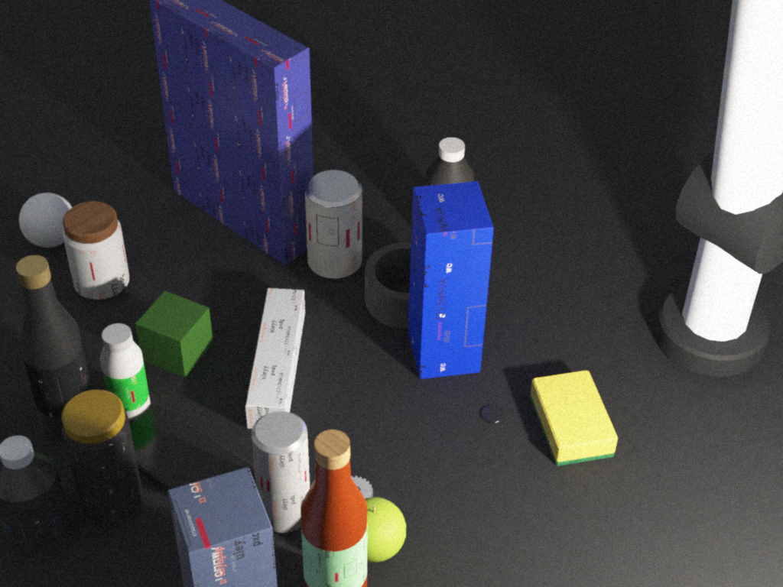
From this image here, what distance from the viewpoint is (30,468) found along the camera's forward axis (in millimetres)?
1245

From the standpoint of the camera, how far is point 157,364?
149.2 centimetres

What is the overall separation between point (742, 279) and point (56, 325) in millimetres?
717

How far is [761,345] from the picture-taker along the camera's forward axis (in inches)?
58.53

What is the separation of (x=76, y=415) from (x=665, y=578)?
0.594m

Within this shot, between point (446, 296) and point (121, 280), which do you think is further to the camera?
point (121, 280)

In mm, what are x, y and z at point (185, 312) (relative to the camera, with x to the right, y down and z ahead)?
(-229, 22, 1472)

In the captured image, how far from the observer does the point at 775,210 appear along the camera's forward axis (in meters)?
1.337

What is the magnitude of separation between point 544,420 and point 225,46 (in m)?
0.537

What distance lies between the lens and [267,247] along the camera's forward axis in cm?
162.2

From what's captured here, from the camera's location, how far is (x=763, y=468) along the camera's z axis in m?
1.404

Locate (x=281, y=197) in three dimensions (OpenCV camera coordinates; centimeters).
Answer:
(-12.8, -11.2, 153.9)

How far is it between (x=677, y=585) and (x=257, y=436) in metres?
0.436

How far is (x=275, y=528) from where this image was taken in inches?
52.23

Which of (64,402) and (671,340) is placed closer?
(64,402)

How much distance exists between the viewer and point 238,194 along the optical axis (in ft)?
5.255

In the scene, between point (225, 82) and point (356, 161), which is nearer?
point (225, 82)
